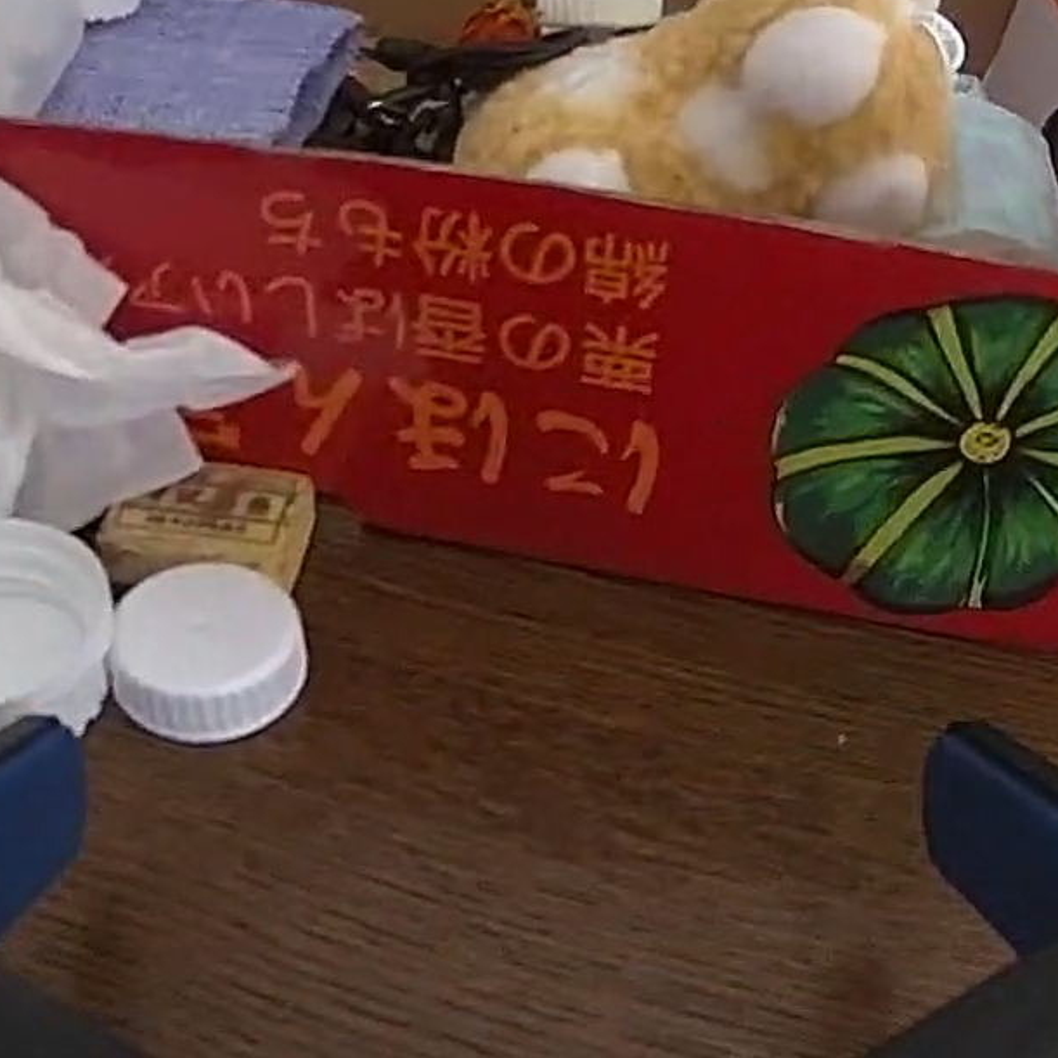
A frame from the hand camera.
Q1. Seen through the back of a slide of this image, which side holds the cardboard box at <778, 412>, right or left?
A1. Left.

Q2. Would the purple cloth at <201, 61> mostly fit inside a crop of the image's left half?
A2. Yes.

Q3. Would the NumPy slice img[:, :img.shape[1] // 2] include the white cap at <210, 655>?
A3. Yes.

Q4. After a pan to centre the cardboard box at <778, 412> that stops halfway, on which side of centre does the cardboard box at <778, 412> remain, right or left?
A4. Right.

